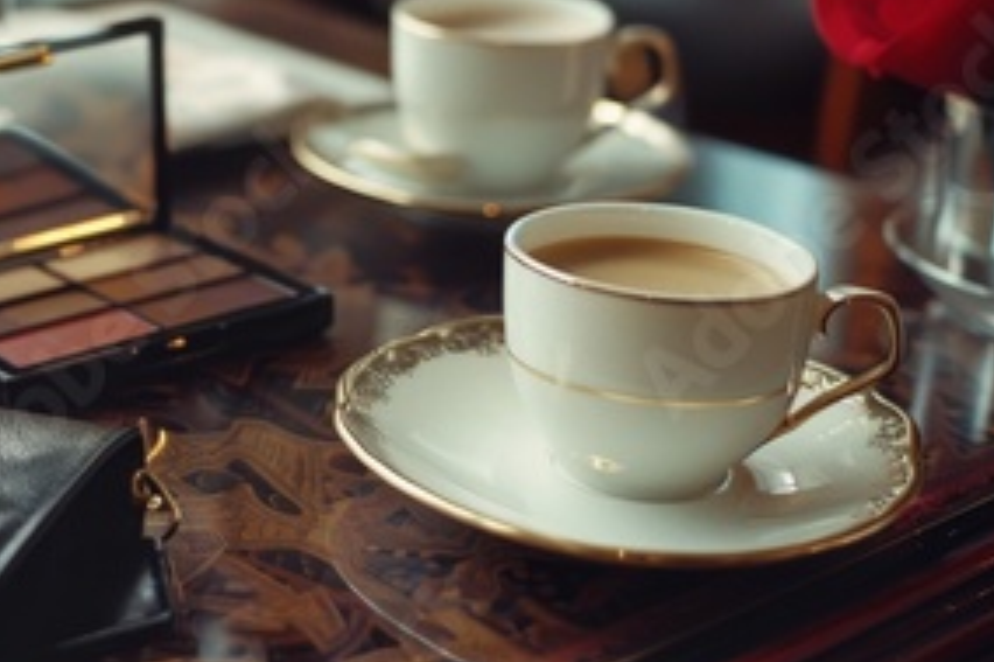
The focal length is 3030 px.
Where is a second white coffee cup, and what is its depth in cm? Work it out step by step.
Pixel: (512, 75)
Endpoints: (393, 82), (677, 64)
Size in the image = sqrt((677 - 393)**2 + (82 - 64)**2) = 285 px
Real size ~ 9.0 cm
Distance from the camera = focal length * real size / size in the image = 3030 * 9.0 / 285 = 95.7 cm
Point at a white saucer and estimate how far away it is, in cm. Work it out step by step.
Pixel: (530, 502)
Endpoints: (334, 418), (908, 502)
Size in the image = sqrt((908 - 334)**2 + (502 - 418)**2) = 580 px
Real size ~ 14.8 cm
Distance from the camera = focal length * real size / size in the image = 3030 * 14.8 / 580 = 77.3 cm
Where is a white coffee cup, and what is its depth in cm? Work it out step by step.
Pixel: (666, 341)
Endpoints: (505, 327), (897, 362)
Size in the image = sqrt((897 - 505)**2 + (362 - 327)**2) = 394 px
Real size ~ 9.7 cm
Distance from the camera = focal length * real size / size in the image = 3030 * 9.7 / 394 = 74.6 cm
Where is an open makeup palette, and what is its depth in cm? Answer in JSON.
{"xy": [54, 222], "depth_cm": 92.2}
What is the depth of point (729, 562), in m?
0.729
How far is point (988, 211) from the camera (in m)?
0.898
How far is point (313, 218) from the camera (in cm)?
97.7
